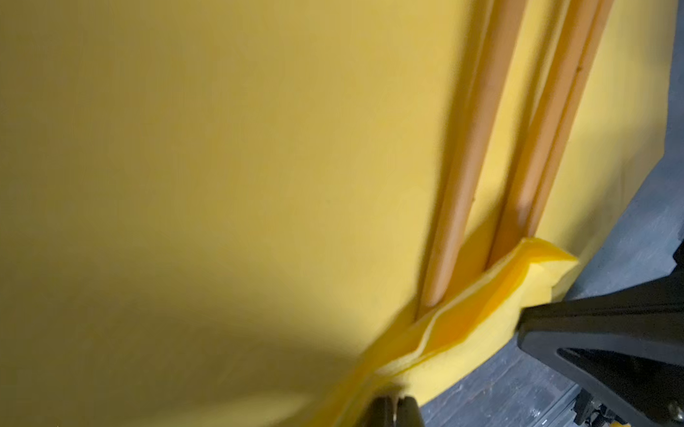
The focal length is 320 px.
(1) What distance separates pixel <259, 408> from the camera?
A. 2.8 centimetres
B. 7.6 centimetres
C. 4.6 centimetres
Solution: B
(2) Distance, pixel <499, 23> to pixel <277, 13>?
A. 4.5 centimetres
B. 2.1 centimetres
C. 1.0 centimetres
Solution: A
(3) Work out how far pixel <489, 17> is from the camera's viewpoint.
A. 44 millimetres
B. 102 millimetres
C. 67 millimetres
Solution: C
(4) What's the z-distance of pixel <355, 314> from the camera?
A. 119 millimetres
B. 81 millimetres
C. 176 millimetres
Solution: B
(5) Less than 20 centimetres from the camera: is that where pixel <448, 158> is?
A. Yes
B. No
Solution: A
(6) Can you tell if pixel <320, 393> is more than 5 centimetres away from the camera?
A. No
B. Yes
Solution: B
